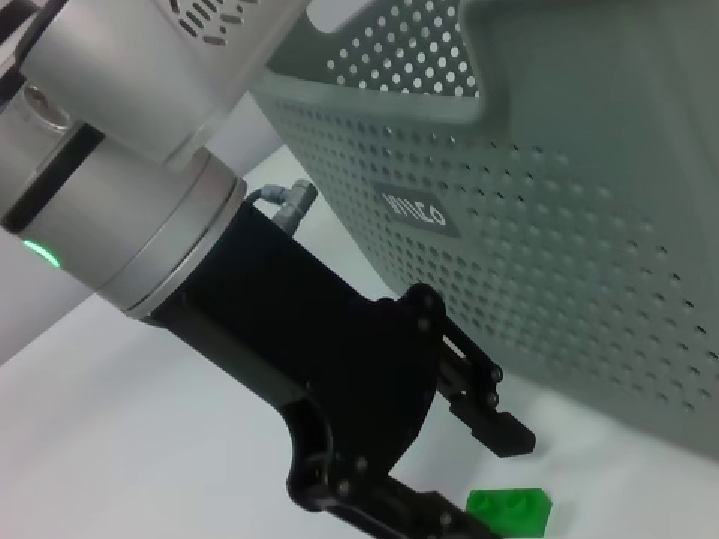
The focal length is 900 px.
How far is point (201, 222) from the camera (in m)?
0.25
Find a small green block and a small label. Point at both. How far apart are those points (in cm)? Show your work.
Small green block: at (514, 514), depth ≈ 33.5 cm
Small label: at (418, 208), depth ≈ 34.5 cm
Gap in the image plane ≈ 11.9 cm
Depth gap = 34.5 − 33.5 = 1.0 cm
Straight-line distance = √(gap in the image plane² + depth gap²) = √(11.9² + 1.0²) = 11.9 cm
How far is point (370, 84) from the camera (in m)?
0.51
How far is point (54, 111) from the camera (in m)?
0.22
